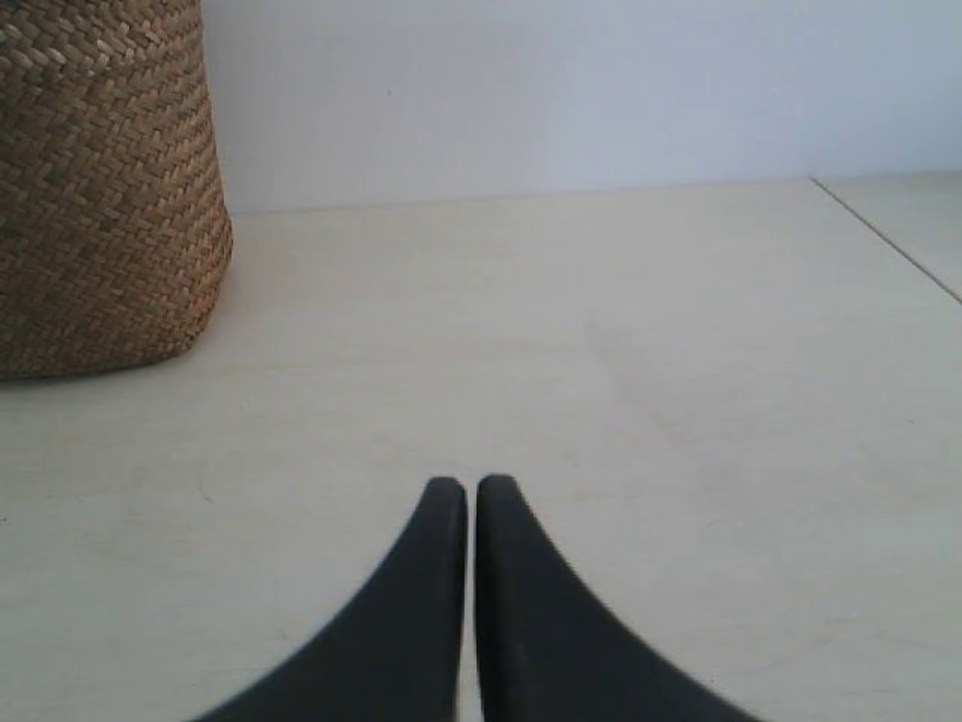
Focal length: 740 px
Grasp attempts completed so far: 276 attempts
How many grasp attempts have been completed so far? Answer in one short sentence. So far, 276 grasp attempts have been completed.
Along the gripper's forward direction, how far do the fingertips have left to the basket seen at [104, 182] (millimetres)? 313
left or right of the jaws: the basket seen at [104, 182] left
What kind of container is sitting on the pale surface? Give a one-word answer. Basket
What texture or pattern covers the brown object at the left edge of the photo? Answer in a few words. A woven, braided pattern
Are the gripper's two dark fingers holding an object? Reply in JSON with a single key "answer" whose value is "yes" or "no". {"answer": "no"}
